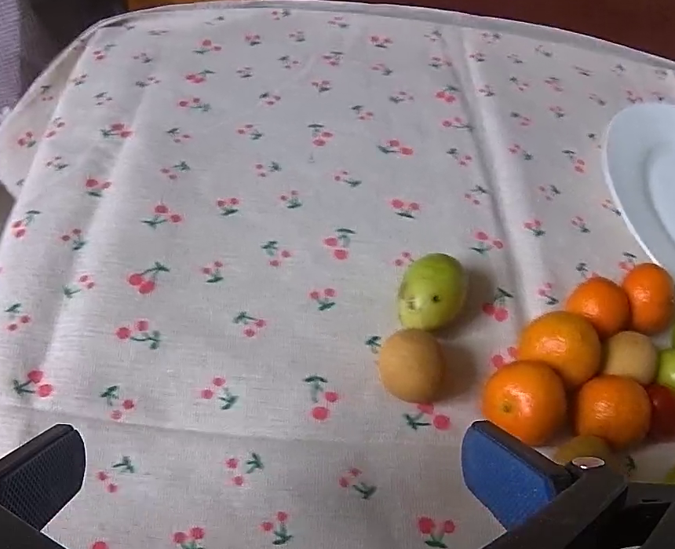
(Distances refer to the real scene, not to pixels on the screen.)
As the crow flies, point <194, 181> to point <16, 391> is 13.3cm.
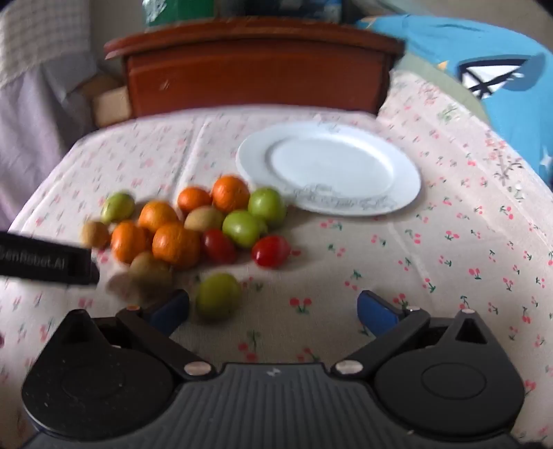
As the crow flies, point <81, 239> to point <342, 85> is 42.9cm.
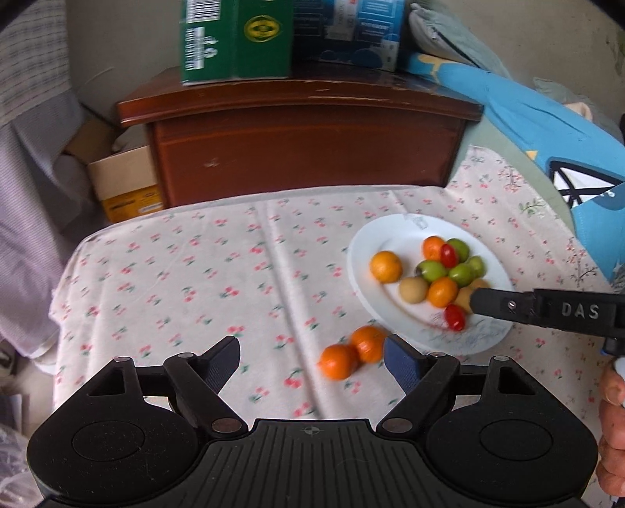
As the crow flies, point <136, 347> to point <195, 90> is 25.3cm.
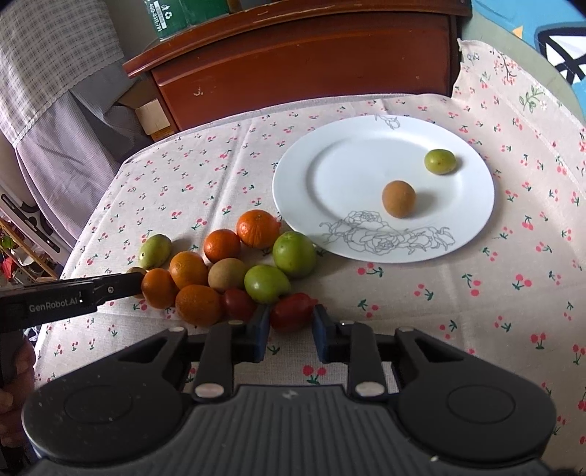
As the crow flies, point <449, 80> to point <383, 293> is 34.4cm.
